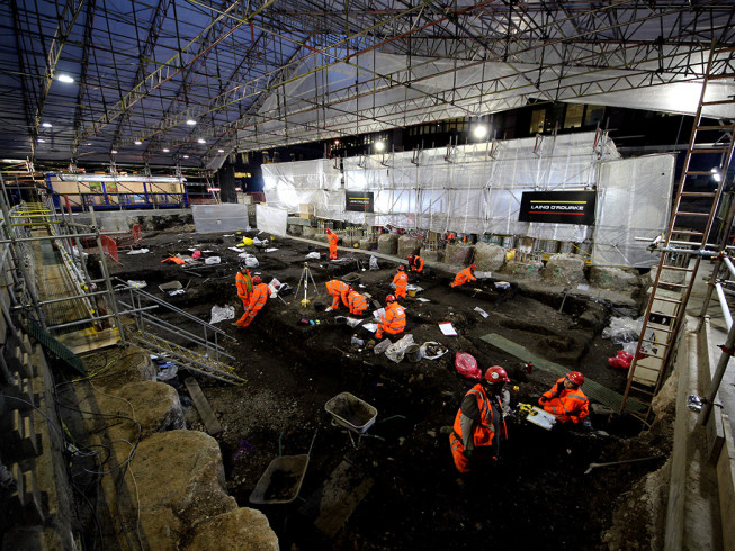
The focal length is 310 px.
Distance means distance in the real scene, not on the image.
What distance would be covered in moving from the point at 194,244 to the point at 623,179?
69.1 feet

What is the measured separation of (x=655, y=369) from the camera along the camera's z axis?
5.43 m

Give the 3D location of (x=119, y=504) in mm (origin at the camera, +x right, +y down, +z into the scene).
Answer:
(-2239, 2073, 2779)

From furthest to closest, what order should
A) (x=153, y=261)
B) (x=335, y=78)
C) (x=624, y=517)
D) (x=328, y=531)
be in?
(x=335, y=78)
(x=153, y=261)
(x=328, y=531)
(x=624, y=517)

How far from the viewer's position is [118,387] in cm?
417

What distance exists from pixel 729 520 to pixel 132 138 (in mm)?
33820

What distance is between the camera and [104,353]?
4.84 metres

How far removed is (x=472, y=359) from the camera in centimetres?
640

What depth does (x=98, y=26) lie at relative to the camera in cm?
1500

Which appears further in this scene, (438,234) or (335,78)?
(335,78)

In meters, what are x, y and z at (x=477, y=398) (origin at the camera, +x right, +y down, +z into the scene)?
(1.36, 1.52, 3.78)

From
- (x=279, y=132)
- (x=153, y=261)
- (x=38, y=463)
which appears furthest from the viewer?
(x=279, y=132)

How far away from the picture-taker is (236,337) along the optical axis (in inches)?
324

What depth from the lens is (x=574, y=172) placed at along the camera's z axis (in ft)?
37.7

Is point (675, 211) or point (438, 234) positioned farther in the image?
point (438, 234)

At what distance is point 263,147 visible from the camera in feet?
102

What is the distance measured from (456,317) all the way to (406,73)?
539 inches

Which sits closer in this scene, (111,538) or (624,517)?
(111,538)

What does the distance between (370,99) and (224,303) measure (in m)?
15.0

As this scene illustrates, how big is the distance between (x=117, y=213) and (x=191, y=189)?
57.6ft

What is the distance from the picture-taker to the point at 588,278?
37.5 feet

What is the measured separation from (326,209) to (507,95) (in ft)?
39.9

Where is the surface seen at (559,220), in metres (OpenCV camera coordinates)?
(7.48, -2.11, 11.90)
